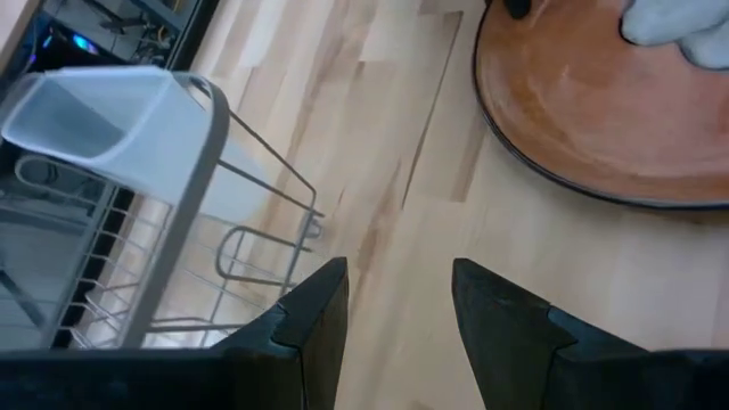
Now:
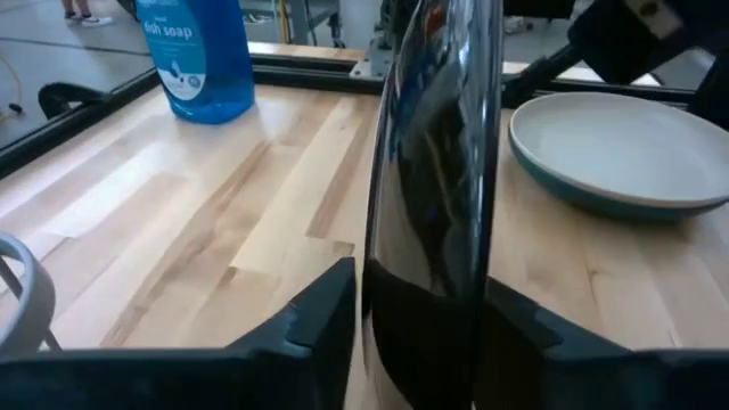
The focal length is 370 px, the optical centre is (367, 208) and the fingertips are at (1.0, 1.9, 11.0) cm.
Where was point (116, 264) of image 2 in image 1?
[287, 78]
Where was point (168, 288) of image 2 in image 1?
[321, 89]
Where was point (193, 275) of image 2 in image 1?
[335, 75]
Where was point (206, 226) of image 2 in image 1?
[336, 32]
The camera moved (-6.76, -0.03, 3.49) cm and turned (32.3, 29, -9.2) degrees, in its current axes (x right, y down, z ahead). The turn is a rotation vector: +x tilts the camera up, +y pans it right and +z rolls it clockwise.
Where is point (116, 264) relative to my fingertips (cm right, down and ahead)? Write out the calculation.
Match in image 1: (287, 78)
Lens distortion: small
Corrected for the turn = (287, 78) rotated by (-32.3, -29, 9.2) degrees = (62, 260)
Disparity in x = 62 − 116 = -54 px
Pixels from centre = 62 − 367 = -305 px
Depth = (focal length × move right − pixels from centre × move ahead) ÷ disparity = (370 × (-6.76) − (-305) × 3.49) ÷ (-54) = (-2501.2 − (-1064.45)) ÷ (-54) = -1436.75 ÷ (-54) = 26.6 cm
Right of the camera ≈ -18.2 cm
Down from the camera ≈ 4.1 cm
Offset = (right, down, depth) − fingertips = (-18.2, 4.1, 26.6) − (1.0, 1.9, 11.0) = (-19.2, 2.2, 15.6) cm
Would the fingertips close on that exact spot? no
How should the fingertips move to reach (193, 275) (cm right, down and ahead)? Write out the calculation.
Match in image 1: (335, 75)
Lens distortion: small
Corrected for the turn = (335, 75) rotated by (-32.3, -29, 9.2) degrees = (129, 269)
Disparity in x = 129 − 193 = -64 px
Pixels from centre = 129 − 367 = -238 px
Depth = (focal length × move right − pixels from centre × move ahead) ÷ disparity = (370 × (-6.76) − (-238) × 3.49) ÷ (-64) = (-2501.2 − (-830.62)) ÷ (-64) = -1670.58 ÷ (-64) = 26.1 cm
Right of the camera = (x − centre x) × depth ÷ focal length = (193 − 367) × 26.1 ÷ 370 = -12.3 cm
Down from the camera = (y − centre y) × depth ÷ focal length = (275 − 208) × 26.1 ÷ 370 = 4.7 cm
Offset = (right, down, depth) − fingertips = (-12.3, 4.7, 26.1) − (1.0, 1.9, 11.0) = (-13.3, 2.8, 15.1) cm
Would the fingertips close on that exact spot? no
